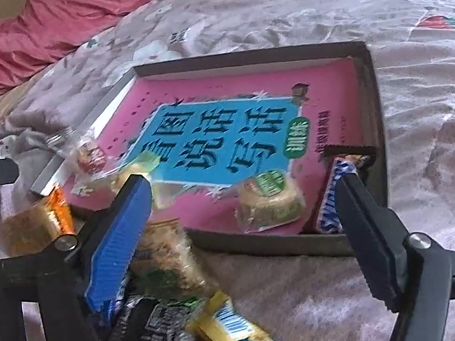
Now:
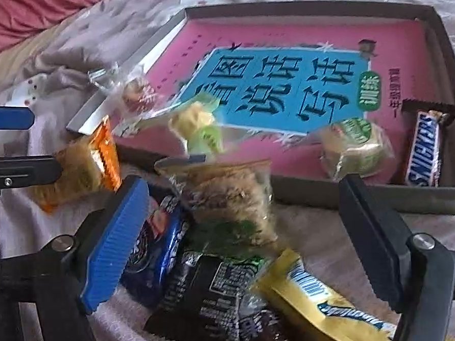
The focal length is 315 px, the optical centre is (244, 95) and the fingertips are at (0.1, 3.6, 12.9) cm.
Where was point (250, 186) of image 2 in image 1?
[169, 240]
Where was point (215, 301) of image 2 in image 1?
[150, 337]
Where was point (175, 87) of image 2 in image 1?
[124, 146]
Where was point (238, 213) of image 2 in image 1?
[162, 263]
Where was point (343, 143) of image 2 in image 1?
[255, 197]
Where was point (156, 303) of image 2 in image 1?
[107, 339]
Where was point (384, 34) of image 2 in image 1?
[318, 75]
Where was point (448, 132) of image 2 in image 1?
[369, 173]
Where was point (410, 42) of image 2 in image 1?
[343, 81]
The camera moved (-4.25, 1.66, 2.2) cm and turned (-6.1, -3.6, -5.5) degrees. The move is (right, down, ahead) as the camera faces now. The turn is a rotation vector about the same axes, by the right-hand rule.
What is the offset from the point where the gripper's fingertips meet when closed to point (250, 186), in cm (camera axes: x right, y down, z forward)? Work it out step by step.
In image 1: (169, 240)
Lens distortion: too large to triangulate
Estimated depth ≈ 14.8 cm
Right of the camera = (x - centre x) · depth / focal length = (250 - 244) · 14.8 / 315 = 0.3 cm
Down from the camera = (y - centre y) · depth / focal length = (186 - 95) · 14.8 / 315 = 4.3 cm
From the fingertips = (right, down, depth) - fingertips = (0.3, 4.3, 14.8) - (0.1, 3.6, 12.9) = (0.2, 0.7, 1.9) cm
Would closing now pinch that exact spot? no
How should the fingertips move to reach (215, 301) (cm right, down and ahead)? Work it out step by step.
In image 1: (150, 337)
Lens distortion: too large to triangulate
Estimated depth ≈ 12.9 cm
Right of the camera ≈ -1.4 cm
Down from the camera ≈ 10.1 cm
From the fingertips = (right, down, depth) - fingertips = (-1.4, 10.1, 12.9) - (0.1, 3.6, 12.9) = (-1.5, 6.5, 0.0) cm
Would closing now pinch that exact spot? no
